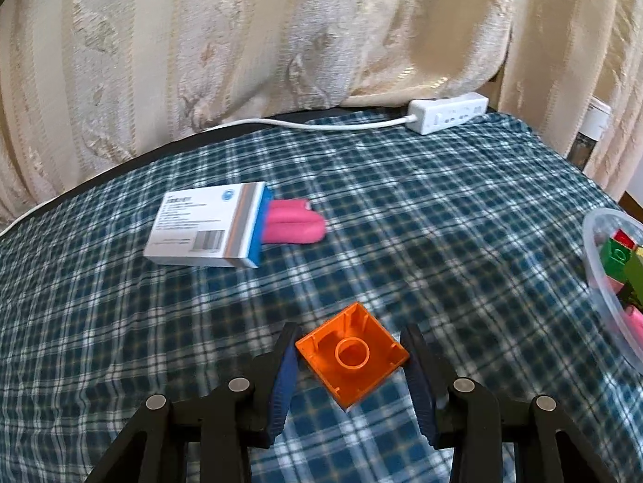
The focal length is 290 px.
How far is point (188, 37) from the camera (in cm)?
24.0
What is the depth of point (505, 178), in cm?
30.5
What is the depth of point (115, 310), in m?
0.171
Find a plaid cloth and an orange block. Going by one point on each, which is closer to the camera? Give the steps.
Plaid cloth: at (453, 232), depth ≈ 24.0 cm
Orange block: at (352, 354), depth ≈ 10.4 cm
Depths: 10.4 < 24.0
Closer: orange block
